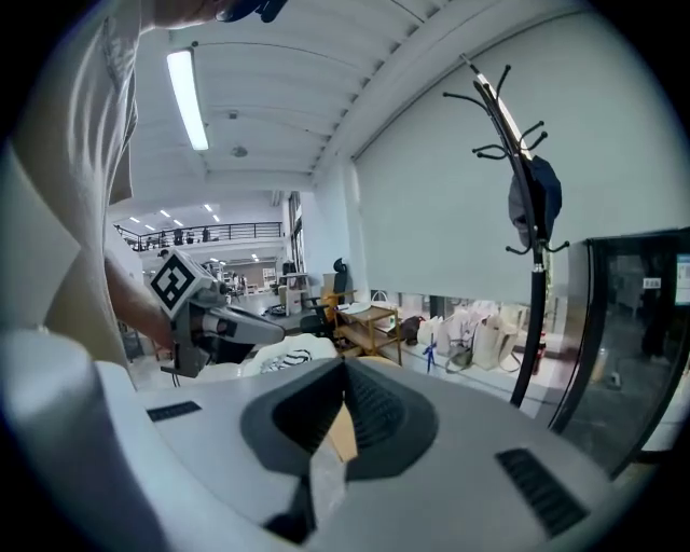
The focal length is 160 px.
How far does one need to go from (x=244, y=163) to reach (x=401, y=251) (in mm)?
2765

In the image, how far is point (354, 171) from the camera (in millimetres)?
1999

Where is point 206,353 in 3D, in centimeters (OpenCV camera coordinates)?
(-20.0, 10.5, 17.3)

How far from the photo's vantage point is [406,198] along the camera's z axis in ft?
4.40

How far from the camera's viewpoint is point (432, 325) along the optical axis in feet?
3.66

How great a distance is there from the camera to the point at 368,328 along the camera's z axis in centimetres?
155.3

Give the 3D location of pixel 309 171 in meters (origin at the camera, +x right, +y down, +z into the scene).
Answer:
(-0.723, -1.989, 2.670)

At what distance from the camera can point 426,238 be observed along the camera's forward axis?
1236 millimetres

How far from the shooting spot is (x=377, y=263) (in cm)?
184.5

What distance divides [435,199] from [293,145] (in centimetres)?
214.5

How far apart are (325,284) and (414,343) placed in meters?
1.85

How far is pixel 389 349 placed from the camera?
4.223ft

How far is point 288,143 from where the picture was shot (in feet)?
6.10

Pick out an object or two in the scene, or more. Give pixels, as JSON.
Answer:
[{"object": "ceiling strip lamp", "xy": [184, 99]}]

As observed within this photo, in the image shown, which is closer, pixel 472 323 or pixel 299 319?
pixel 472 323

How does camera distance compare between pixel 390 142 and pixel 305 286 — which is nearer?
pixel 390 142

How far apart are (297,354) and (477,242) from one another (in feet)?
5.39

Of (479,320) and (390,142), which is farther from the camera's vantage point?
(390,142)
